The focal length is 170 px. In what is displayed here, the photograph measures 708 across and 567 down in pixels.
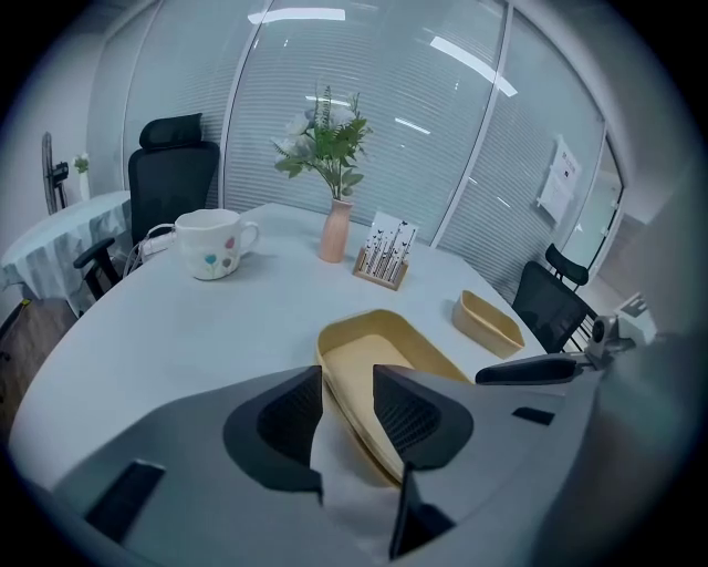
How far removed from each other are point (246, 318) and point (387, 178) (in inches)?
28.41

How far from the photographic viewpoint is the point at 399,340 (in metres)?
0.169

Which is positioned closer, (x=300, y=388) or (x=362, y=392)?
(x=300, y=388)

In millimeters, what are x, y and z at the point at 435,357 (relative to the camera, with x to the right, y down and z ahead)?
(82, 72, 145)

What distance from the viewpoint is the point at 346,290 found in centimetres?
29.5

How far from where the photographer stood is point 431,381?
70mm

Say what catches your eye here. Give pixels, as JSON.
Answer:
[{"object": "small tub", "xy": [487, 322]}]

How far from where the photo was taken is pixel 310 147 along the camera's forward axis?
22.7cm

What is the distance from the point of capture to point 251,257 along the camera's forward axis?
295mm

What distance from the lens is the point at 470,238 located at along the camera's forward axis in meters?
0.754

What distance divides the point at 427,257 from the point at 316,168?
498 mm

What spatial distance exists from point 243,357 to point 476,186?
0.993 meters

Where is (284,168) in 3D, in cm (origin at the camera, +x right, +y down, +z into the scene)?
(-13.6, -23.6, 28.9)

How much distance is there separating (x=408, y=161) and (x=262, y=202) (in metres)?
0.679

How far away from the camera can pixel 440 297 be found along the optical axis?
37.2cm

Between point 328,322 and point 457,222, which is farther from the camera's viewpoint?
point 457,222

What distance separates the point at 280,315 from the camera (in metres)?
0.210

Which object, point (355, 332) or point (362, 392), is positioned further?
point (355, 332)
